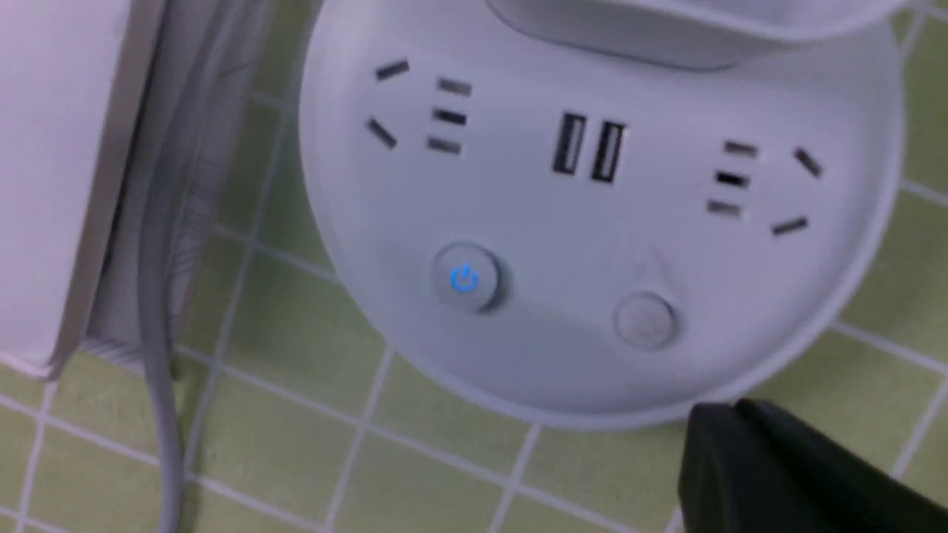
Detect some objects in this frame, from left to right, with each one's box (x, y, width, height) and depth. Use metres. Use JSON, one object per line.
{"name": "gray cable", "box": [138, 0, 114, 533], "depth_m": 0.181}
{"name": "white power strip", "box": [299, 0, 605, 429], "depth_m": 0.153}

